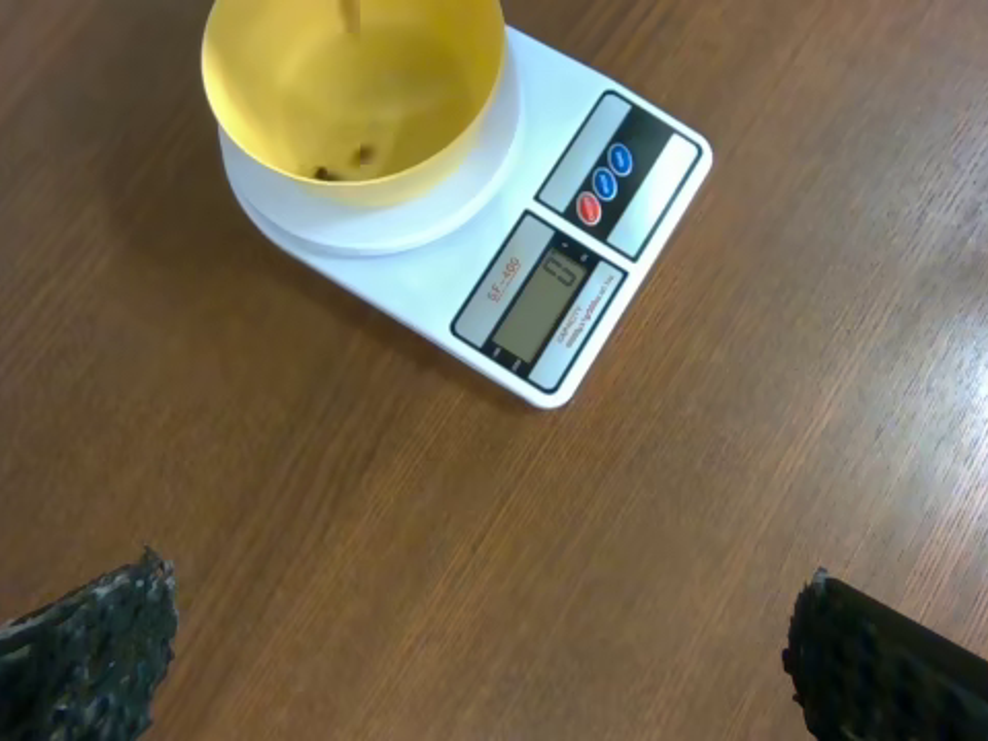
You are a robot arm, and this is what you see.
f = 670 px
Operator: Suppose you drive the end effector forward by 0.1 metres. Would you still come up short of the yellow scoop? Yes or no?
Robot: Yes
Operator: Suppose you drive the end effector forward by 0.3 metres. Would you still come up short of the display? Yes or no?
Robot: No
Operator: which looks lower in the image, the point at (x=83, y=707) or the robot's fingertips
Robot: The point at (x=83, y=707)
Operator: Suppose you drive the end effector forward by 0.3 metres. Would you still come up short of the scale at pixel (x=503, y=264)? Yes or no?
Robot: No
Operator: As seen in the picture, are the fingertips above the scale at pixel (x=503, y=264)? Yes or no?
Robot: No
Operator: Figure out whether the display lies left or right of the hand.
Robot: Right
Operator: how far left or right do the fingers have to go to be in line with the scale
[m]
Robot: Right: 0.005 metres
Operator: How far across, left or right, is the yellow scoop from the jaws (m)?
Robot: Left: 0.066 metres
